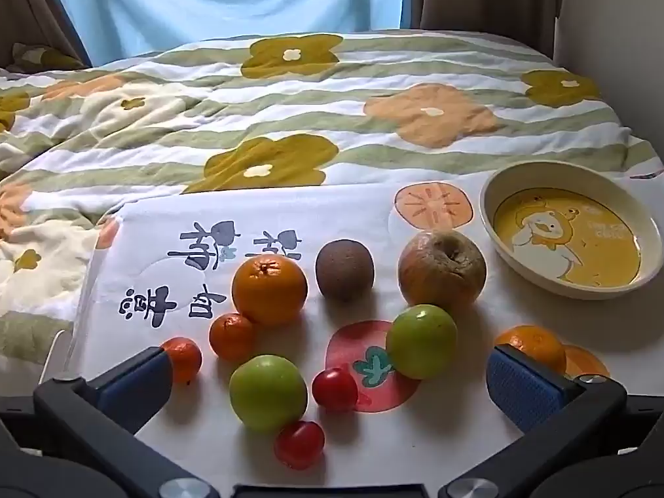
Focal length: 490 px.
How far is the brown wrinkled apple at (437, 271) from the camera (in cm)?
38.0
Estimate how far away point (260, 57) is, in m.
1.26
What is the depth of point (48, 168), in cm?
94.7
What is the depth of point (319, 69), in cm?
118.6
